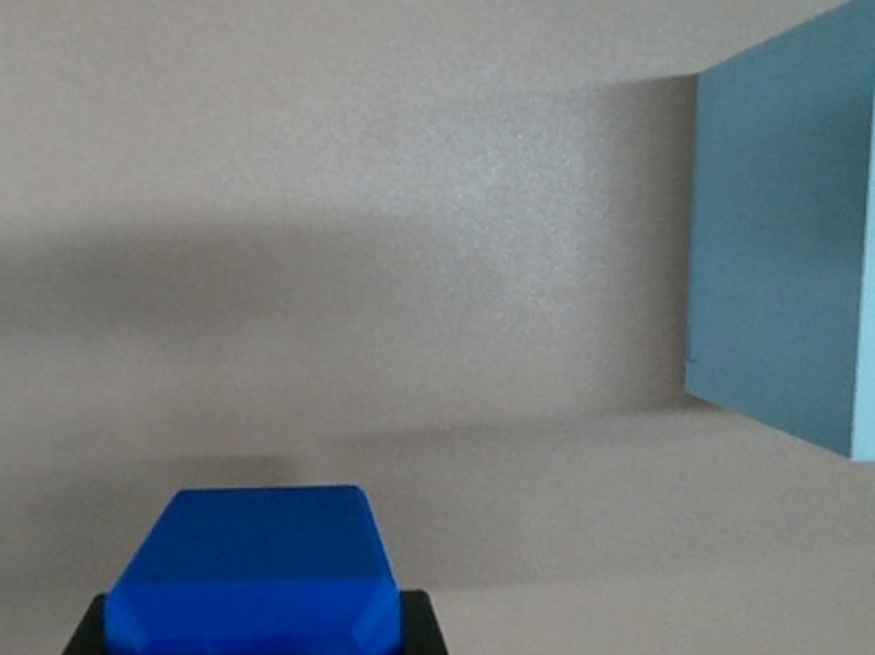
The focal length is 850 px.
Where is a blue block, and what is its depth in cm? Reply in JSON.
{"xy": [851, 264], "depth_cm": 16.3}
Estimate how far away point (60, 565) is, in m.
0.246
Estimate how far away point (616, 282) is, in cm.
23.9
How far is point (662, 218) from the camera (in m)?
0.237
